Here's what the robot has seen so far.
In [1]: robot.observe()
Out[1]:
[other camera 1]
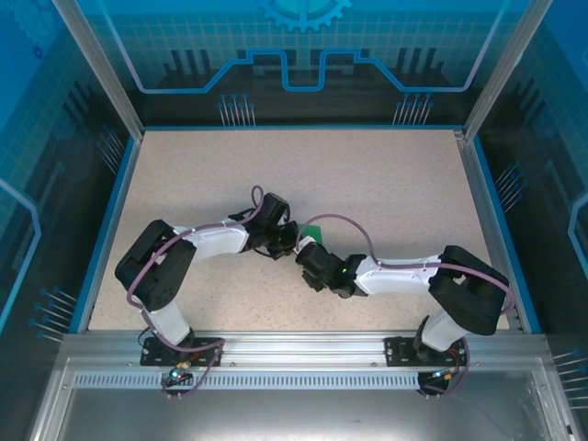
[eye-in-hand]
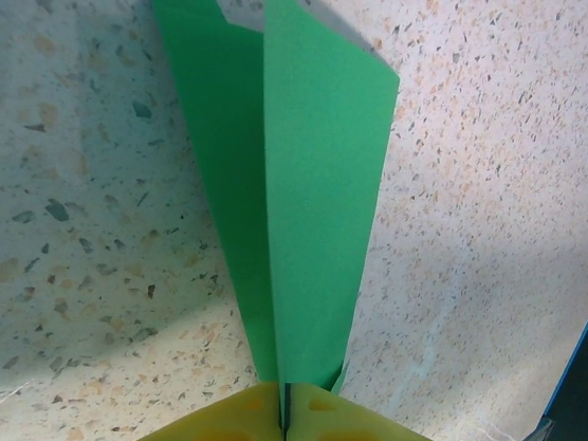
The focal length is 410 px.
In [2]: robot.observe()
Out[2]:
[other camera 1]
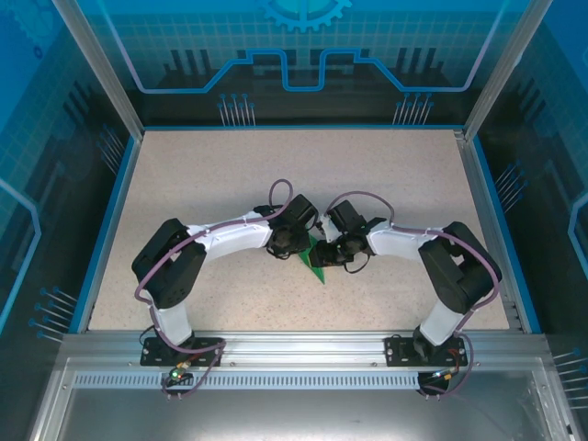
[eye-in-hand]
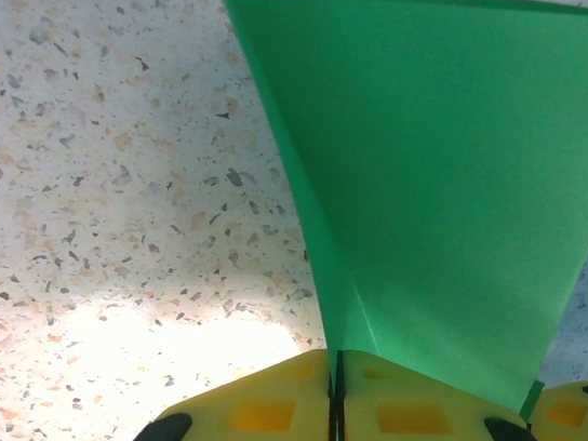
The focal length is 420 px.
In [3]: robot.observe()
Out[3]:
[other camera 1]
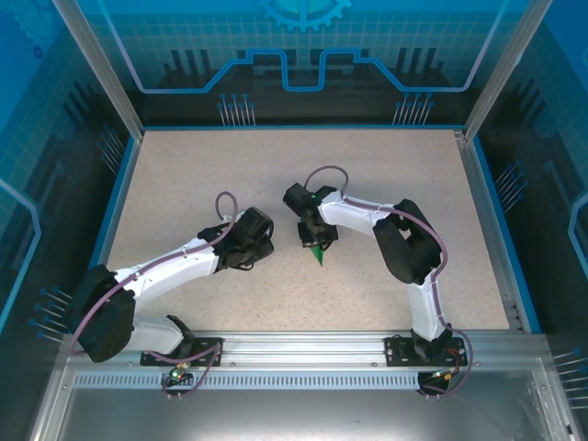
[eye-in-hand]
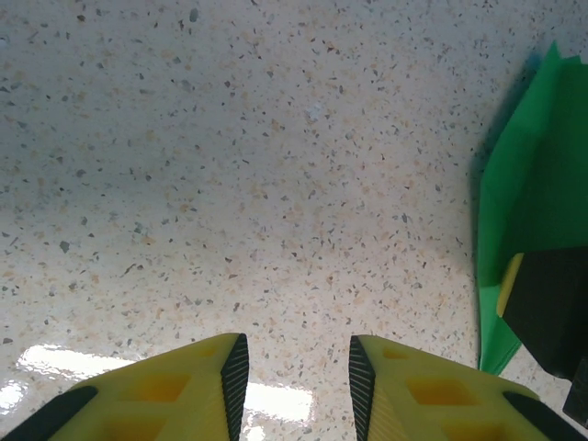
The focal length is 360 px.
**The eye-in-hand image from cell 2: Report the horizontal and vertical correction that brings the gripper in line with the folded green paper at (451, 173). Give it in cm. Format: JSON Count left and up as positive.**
{"left_cm": -3.3, "up_cm": 2.8}

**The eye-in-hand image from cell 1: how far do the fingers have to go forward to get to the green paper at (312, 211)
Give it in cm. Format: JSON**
{"estimate_cm": 4.4}

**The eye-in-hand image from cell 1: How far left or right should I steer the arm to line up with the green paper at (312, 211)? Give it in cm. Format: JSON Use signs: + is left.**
{"left_cm": -0.7}

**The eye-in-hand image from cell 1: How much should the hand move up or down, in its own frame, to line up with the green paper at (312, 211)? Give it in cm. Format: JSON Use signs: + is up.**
{"up_cm": 2.9}

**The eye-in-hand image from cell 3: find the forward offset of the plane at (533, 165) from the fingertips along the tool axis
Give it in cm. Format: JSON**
{"estimate_cm": 13.4}

